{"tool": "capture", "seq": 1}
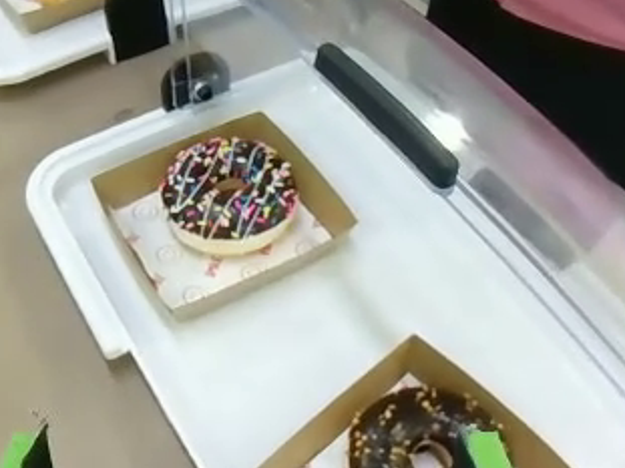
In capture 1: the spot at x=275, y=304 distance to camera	19 inches.
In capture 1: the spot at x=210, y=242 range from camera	19 inches.
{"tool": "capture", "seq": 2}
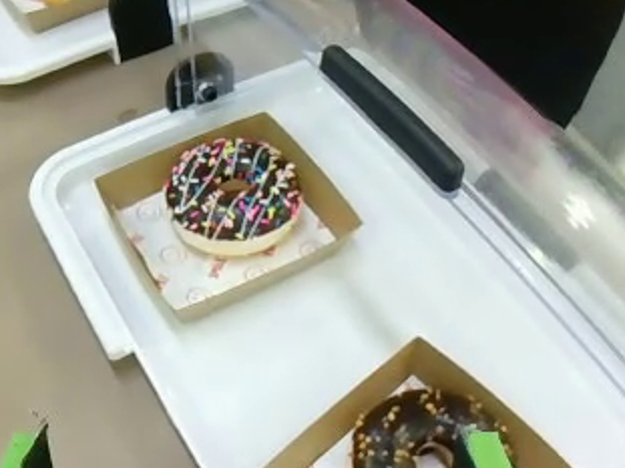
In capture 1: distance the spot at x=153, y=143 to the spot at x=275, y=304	7 inches.
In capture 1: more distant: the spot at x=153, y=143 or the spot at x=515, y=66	The spot at x=515, y=66.
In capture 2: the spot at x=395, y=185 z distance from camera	22 inches.
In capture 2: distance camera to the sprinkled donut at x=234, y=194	19 inches.
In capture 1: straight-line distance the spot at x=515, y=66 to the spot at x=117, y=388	24 inches.
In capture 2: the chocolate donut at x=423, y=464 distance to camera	15 inches.
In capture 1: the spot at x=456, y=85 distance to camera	14 inches.
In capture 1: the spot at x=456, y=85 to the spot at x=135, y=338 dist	10 inches.
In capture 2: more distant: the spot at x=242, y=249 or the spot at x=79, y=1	The spot at x=79, y=1.
